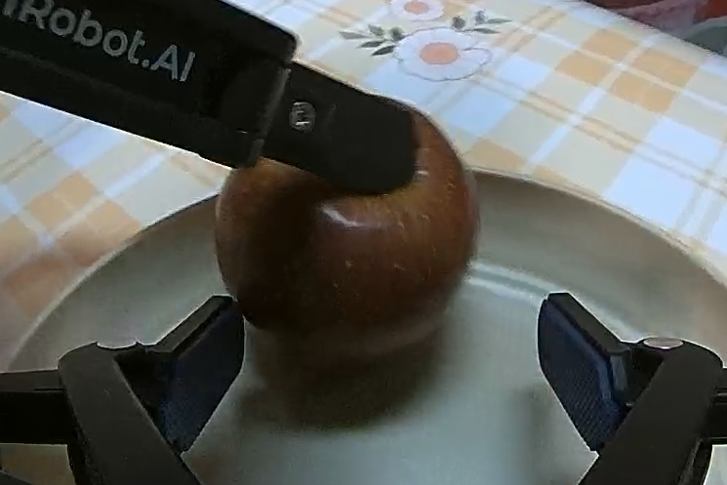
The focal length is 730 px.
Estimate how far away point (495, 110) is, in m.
0.272
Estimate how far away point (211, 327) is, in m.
0.115
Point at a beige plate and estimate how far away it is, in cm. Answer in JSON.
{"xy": [464, 426], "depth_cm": 16.8}
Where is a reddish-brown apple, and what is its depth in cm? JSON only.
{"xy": [351, 276], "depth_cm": 13.2}
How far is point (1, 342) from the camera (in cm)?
19.2
